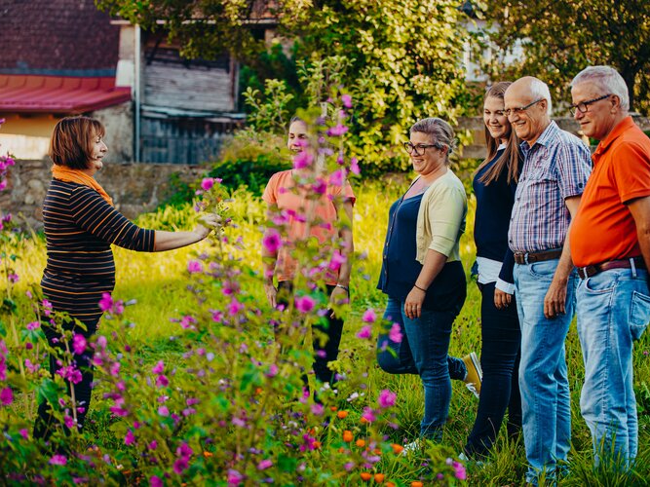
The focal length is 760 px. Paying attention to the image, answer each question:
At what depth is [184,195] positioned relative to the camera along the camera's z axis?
11.3 meters

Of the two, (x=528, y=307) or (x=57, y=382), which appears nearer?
(x=57, y=382)

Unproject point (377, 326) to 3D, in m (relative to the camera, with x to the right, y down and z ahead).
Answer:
(0.16, 0.26, 2.33)

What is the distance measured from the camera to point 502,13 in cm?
1167

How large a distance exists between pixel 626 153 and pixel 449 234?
1052mm

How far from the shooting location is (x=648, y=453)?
3.42m

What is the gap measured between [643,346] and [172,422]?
12.7 feet

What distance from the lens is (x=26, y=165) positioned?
39.4 ft

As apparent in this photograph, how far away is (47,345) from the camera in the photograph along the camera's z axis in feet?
8.86

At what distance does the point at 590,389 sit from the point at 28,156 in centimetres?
1683

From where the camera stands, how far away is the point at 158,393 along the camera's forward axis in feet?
8.11

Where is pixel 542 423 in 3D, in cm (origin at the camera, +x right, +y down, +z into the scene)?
(93, 77, 325)

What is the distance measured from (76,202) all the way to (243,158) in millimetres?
8154

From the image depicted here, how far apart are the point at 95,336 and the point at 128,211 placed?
976 centimetres

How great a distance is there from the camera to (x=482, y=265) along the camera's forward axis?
12.2 feet

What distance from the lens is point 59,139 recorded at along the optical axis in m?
3.53

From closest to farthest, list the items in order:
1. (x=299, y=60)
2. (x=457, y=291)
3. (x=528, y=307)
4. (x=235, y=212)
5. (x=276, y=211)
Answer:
(x=276, y=211) → (x=235, y=212) → (x=528, y=307) → (x=457, y=291) → (x=299, y=60)

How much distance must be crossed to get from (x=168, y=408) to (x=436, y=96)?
8.31 m

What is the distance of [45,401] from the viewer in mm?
3122

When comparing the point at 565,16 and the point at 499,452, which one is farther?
the point at 565,16

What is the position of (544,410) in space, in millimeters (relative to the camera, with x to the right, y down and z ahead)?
(937, 715, 3247)

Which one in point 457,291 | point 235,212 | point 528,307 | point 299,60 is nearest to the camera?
point 235,212

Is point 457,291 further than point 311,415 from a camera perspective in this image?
Yes
